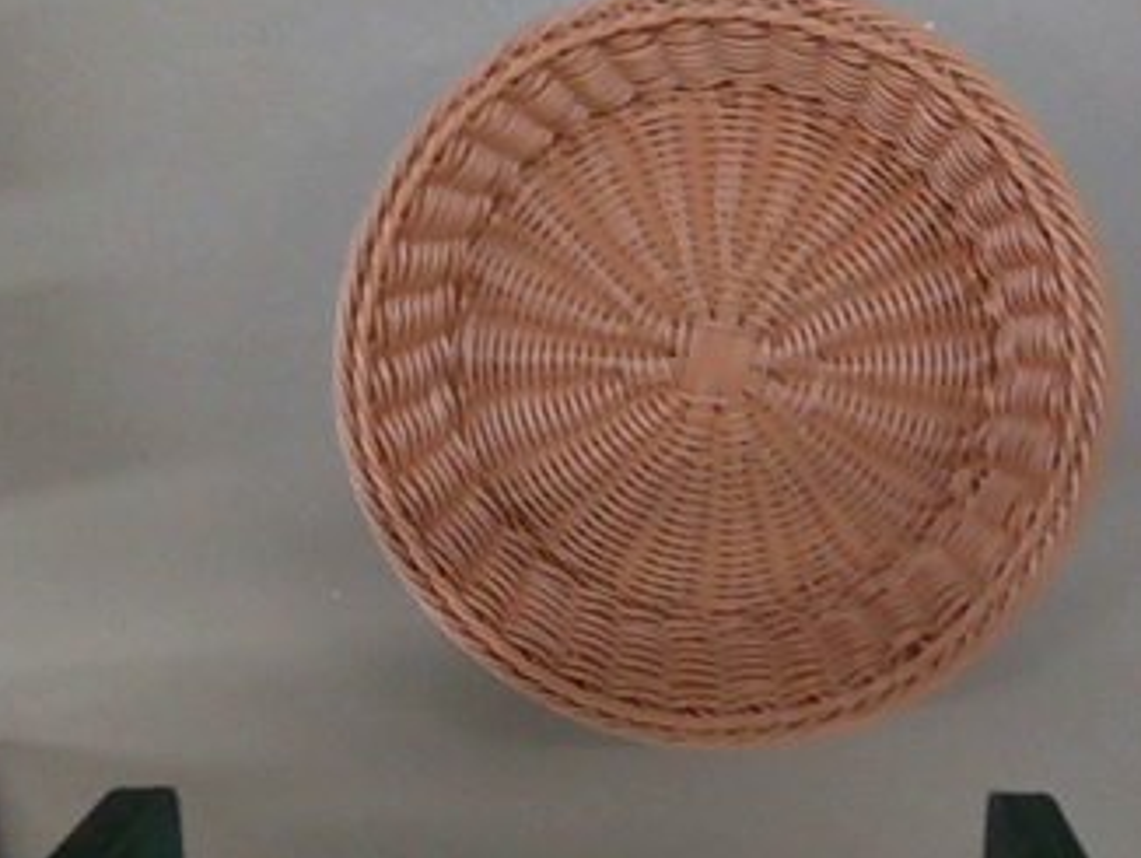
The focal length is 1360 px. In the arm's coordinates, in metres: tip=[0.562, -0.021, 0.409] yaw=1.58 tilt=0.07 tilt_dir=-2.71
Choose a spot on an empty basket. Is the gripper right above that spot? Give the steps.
Empty basket: pixel (722, 362)
Spot straight below the gripper: (690, 407)
Offset right in the image ≈ 0.014 m
Offset up in the image ≈ 0.018 m
Image right, in the arm's axes = (cos(yaw), sin(yaw)) = (cos(1.58), sin(1.58)) = (-0.009, 1.000)
Image up, in the arm's axes = (-sin(yaw), cos(yaw)) = (-1.000, -0.009)
Move = offset right × image right + offset up × image up = 0.014 × (-0.009, 1.000) + 0.018 × (-1.000, -0.009) = (-0.018, 0.014) m
Goal = tip + move = (0.562, -0.021) + (-0.018, 0.014) = (0.544, -0.007) m
Distance to move = √((-0.018)² + 0.014²) = 0.023 m
Lined up (within 0.02 m)? 0.023 ≥ 0.02, so no
